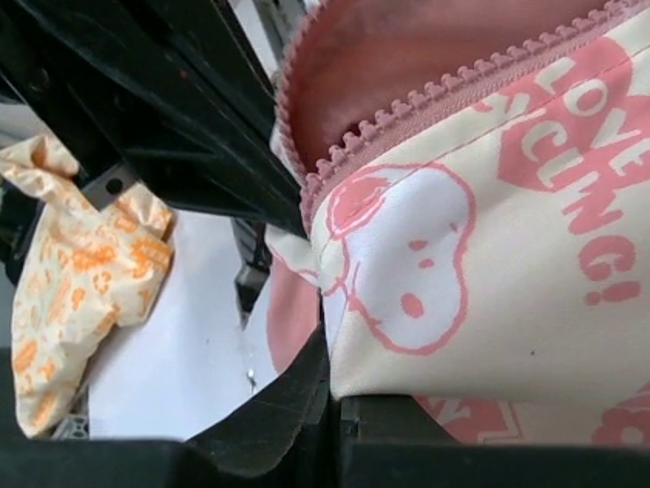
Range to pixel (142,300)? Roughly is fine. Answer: Approx. 713mm.
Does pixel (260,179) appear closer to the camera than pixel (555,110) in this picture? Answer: No.
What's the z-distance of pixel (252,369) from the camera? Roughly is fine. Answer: Approx. 494mm.
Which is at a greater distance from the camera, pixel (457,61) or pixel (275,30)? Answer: Pixel (275,30).
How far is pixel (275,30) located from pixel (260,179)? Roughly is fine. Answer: Approx. 548mm.
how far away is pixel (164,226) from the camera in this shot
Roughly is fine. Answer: Approx. 735mm.
